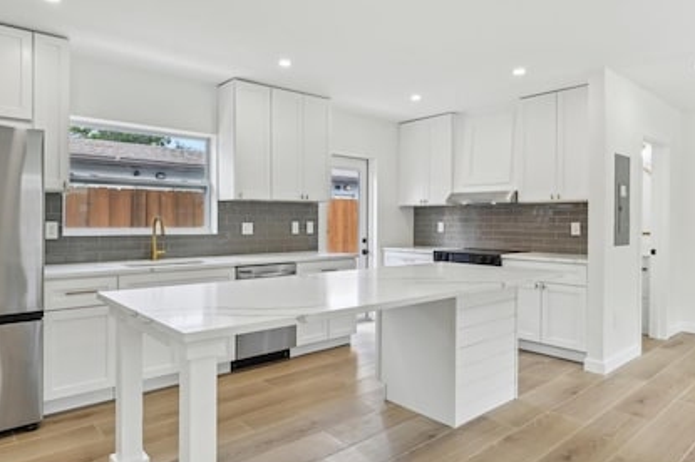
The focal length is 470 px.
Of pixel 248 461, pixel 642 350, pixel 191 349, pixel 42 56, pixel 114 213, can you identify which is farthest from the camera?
pixel 642 350

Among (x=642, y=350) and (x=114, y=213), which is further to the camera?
(x=642, y=350)

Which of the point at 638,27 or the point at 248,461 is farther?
the point at 638,27

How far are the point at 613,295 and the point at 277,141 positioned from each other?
3098mm

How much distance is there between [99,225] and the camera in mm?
3506

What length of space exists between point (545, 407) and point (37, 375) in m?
3.15

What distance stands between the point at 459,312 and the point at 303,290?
1.07 m

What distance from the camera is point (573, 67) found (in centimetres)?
380

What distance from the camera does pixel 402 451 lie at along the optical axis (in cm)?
258

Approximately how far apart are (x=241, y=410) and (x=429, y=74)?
2.97 m

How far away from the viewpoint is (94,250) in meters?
3.44

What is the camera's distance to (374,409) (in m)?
3.10

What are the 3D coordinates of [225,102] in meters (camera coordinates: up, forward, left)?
(1.12, 4.02, 1.08)

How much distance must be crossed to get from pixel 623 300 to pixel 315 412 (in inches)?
112

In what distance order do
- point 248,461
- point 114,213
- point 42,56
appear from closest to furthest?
point 248,461 < point 42,56 < point 114,213

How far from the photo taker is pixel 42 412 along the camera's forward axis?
2.67m

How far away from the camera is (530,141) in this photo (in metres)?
4.66

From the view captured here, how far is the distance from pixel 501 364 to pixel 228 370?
2.02 m

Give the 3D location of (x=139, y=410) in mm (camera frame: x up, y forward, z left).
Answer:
(-796, 2034, 927)

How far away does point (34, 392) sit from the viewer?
260cm

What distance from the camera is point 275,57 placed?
345 cm

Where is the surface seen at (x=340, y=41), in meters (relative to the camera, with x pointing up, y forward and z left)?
(1.29, 3.18, 0.06)

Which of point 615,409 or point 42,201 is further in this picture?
point 615,409
